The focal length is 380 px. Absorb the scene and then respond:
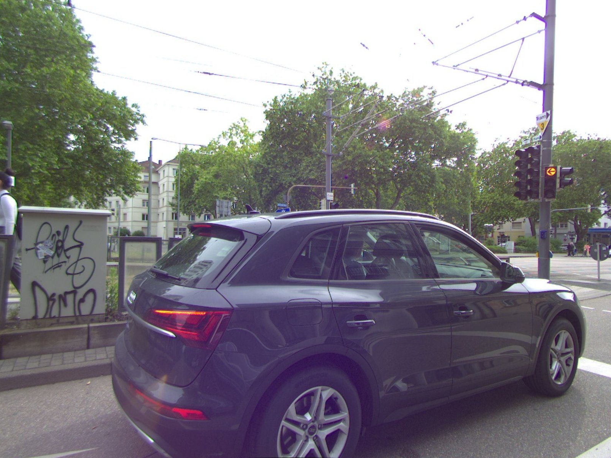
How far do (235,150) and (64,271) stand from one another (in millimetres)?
48905

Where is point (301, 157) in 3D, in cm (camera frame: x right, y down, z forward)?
(-52, -831, 4567)

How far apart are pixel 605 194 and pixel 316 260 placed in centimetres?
7585

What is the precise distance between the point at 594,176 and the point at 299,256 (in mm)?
73308

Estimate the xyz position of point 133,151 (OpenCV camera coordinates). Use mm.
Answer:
(-15007, -6469, 32371)

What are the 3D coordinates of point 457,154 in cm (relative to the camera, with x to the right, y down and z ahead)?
(1761, -831, 4424)

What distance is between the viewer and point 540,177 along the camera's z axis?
985 centimetres

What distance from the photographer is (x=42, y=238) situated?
12.9 ft

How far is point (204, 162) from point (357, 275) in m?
64.1

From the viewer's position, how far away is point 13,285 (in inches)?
143

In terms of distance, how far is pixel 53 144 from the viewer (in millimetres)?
27979

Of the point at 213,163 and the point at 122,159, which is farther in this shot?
the point at 213,163

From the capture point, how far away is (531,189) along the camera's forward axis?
991 cm

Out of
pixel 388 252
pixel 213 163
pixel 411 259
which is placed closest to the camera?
pixel 411 259

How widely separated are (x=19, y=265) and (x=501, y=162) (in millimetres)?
83843

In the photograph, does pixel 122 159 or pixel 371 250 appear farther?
pixel 122 159

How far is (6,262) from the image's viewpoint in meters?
4.38

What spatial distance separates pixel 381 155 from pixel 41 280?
35.2m

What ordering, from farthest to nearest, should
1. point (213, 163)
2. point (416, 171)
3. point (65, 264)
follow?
point (213, 163) → point (416, 171) → point (65, 264)

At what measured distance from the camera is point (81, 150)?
2977 cm

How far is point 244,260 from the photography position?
6.91 ft

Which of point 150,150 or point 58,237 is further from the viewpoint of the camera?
point 150,150

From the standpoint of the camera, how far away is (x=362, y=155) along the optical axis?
3538 centimetres
